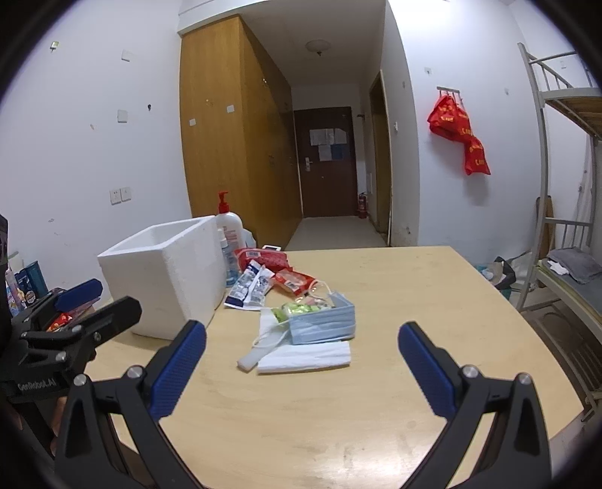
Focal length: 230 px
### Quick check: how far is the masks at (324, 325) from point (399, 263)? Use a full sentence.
A straight line from the masks at (324, 325) to point (399, 263) would be 11.9 in long.

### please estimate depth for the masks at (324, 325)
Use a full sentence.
From the lens, the masks at (324, 325) are about 12.0 in away.

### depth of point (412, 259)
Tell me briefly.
The picture puts point (412, 259) at a depth of 20.9 in.

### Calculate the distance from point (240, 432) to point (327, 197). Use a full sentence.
The direct distance between point (240, 432) and point (327, 197) works out to 164.4 in.

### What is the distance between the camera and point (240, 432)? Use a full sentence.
In this image, the depth of point (240, 432) is roughly 7.1 in.

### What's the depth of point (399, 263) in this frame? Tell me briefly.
Point (399, 263) is at a depth of 20.3 in.

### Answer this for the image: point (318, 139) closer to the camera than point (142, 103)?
No

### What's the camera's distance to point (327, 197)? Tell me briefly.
The depth at point (327, 197) is 162.5 in.

